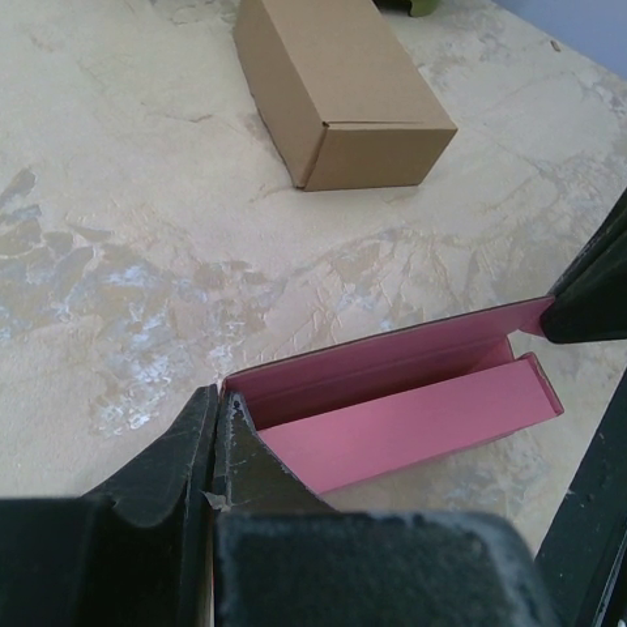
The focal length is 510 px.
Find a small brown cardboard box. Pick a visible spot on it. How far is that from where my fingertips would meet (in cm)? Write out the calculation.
Where the fingertips would meet: pixel (220, 401), depth ≈ 14.8 cm
Small brown cardboard box: pixel (354, 120), depth ≈ 29.9 cm
Ahead = object depth − fingertip depth = 29.9 − 14.8 = 15.1 cm
Right of the fingertips ≈ 7.1 cm
Down from the fingertips ≈ -14.0 cm
Distance = √(ahead² + right² + down²) = √(15.1² + 7.1² + (-14.0)²) = 21.8 cm
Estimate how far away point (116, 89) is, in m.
0.35
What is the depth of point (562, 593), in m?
0.23
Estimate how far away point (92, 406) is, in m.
0.23
